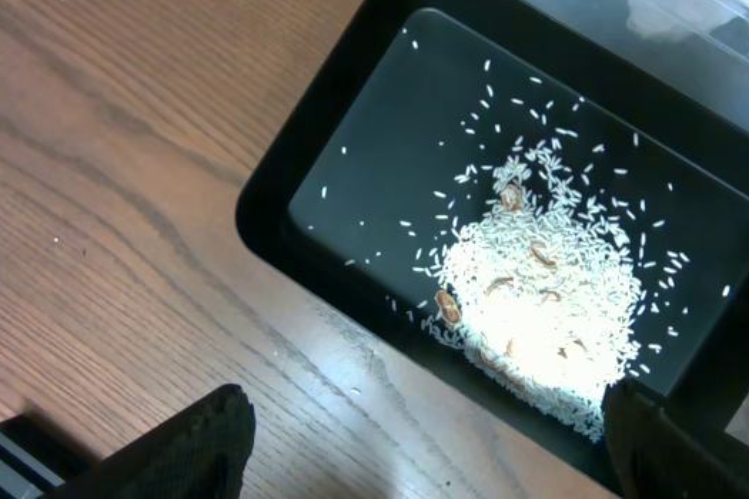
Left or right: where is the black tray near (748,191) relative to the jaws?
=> Hmm, right.
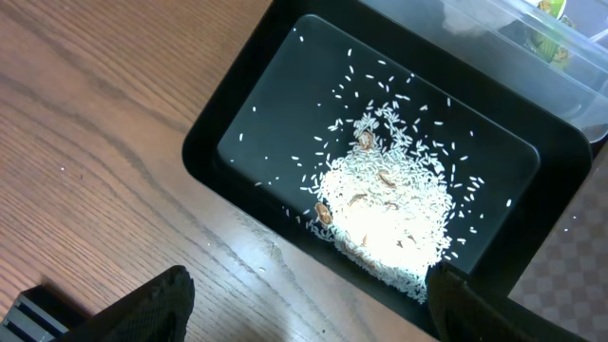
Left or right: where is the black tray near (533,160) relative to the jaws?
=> Hmm, right.
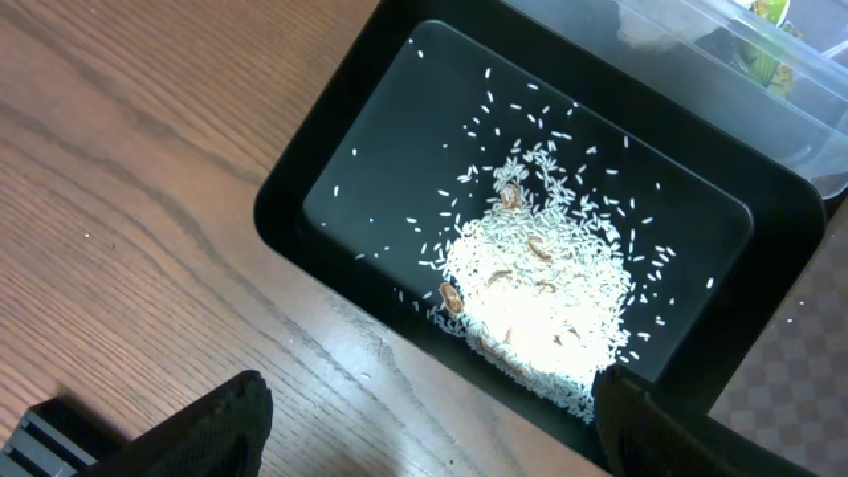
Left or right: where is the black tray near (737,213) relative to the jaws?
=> Hmm, right.
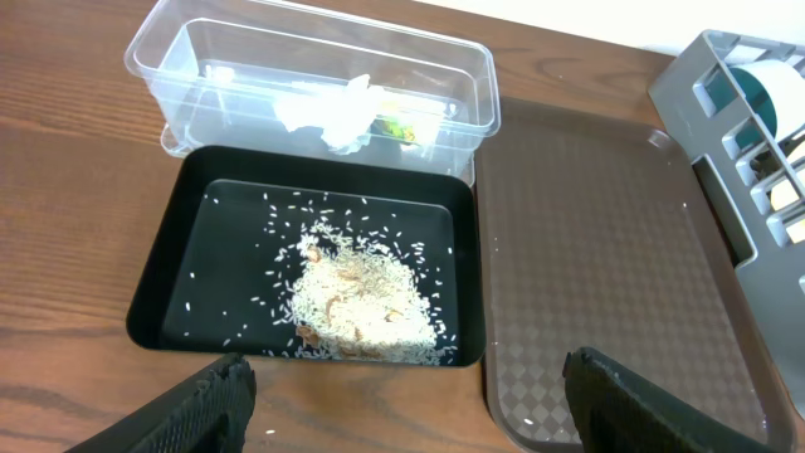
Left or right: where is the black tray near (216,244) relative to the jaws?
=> Hmm, left.
